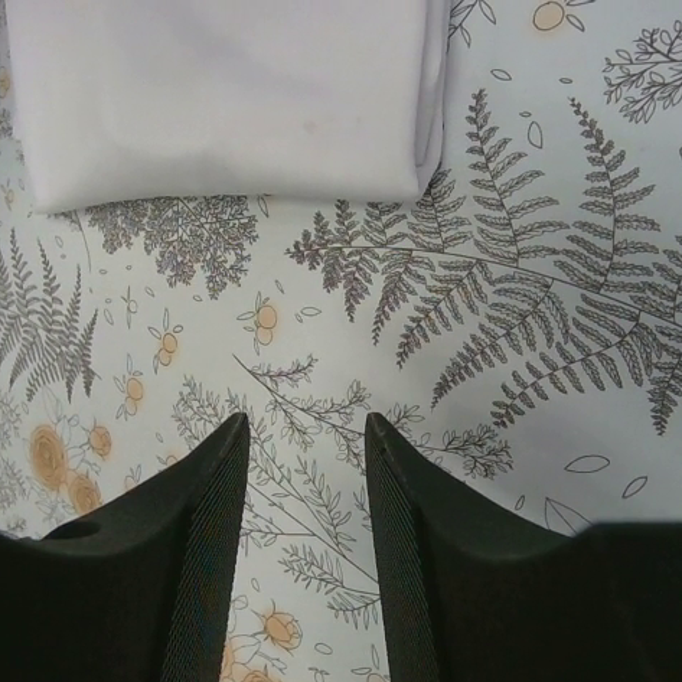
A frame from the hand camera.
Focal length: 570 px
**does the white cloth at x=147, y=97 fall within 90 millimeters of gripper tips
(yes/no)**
No.

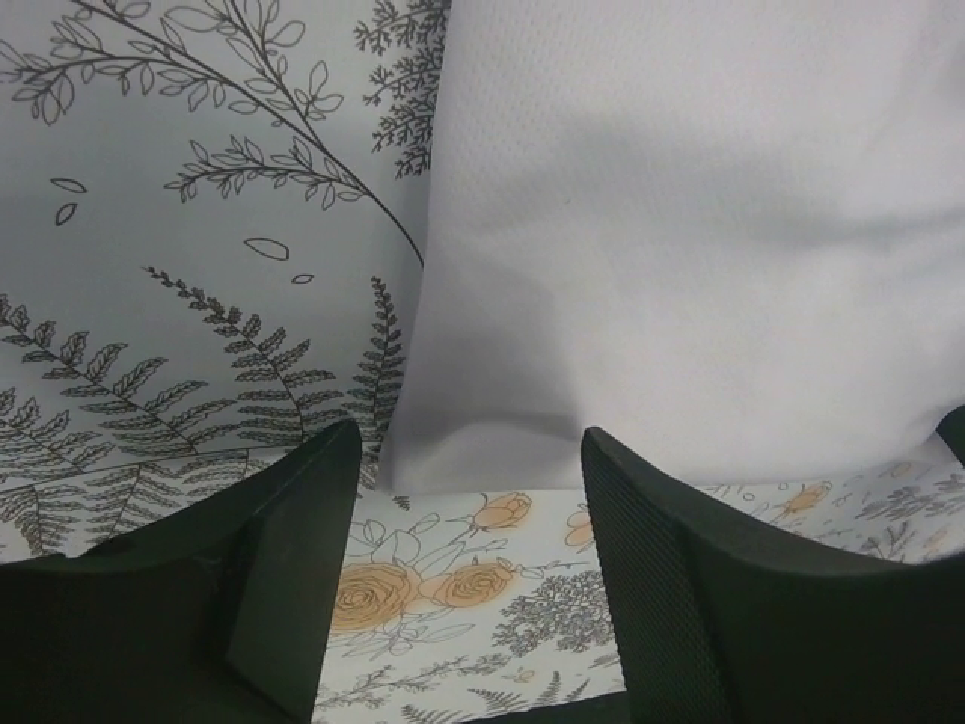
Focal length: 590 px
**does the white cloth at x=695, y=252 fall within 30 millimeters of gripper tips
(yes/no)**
No.

